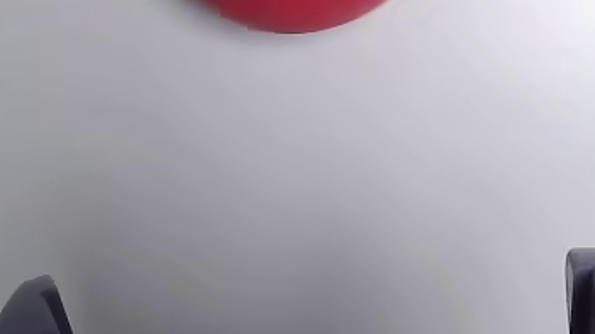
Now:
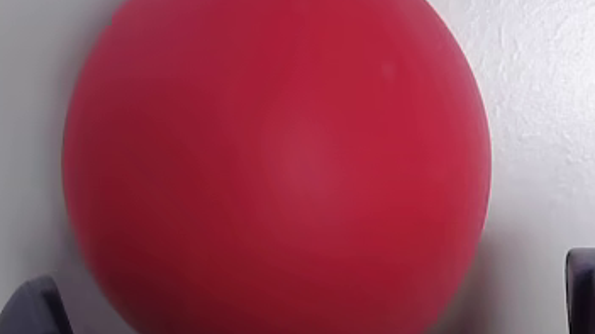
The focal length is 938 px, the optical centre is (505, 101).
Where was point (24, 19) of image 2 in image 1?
out of view
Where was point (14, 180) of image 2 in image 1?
out of view
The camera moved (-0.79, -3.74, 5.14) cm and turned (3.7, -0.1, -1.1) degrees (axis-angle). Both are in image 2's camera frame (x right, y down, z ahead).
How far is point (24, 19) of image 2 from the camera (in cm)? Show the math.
In image 1: out of view, so can't triangulate
Depth by eye: about 15.6 cm
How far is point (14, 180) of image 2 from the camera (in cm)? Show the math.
In image 1: out of view, so can't triangulate
Depth by eye: about 15.5 cm
